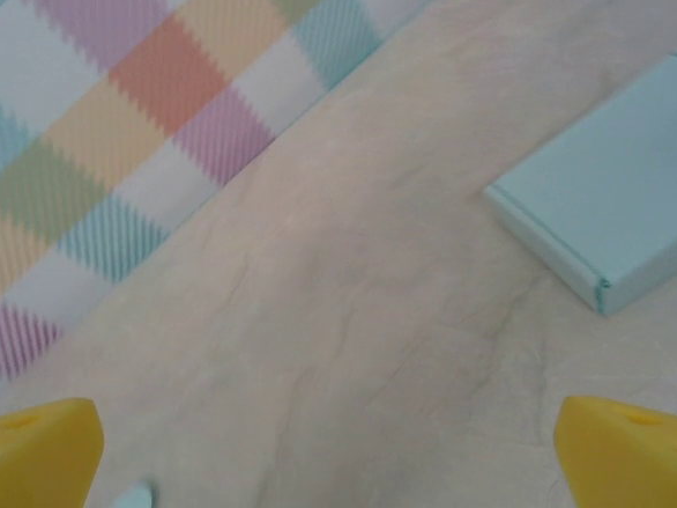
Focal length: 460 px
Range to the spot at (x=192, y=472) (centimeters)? About 35.1 cm
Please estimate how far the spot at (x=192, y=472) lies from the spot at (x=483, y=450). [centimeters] About 22.3 cm
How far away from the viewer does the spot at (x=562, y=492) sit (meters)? About 0.243 m
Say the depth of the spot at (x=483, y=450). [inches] About 10.6 in
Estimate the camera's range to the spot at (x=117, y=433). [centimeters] About 40.8 cm
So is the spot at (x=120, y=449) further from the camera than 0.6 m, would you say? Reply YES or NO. NO
